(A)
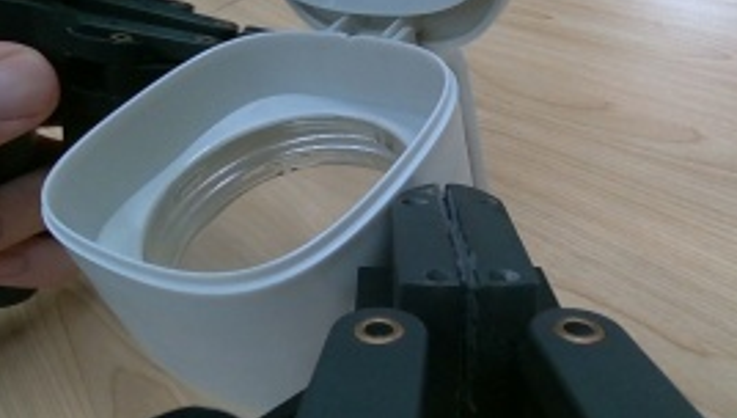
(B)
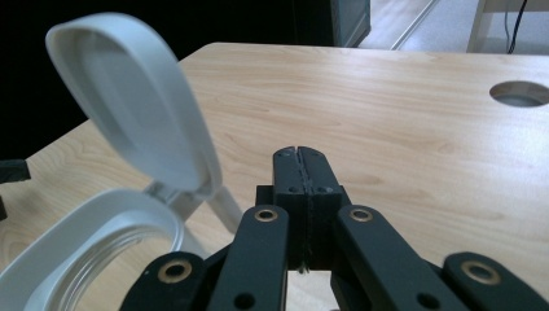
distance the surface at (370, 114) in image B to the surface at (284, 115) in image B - 4 inches
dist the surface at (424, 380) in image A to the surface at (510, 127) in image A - 9 inches
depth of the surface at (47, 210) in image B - 12 inches
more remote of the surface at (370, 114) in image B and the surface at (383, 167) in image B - The surface at (370, 114) in image B
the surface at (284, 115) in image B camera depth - 14 inches
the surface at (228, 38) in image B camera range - 43 inches
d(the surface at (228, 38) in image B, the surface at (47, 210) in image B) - 37 inches
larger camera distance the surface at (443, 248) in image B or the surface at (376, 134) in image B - The surface at (376, 134) in image B
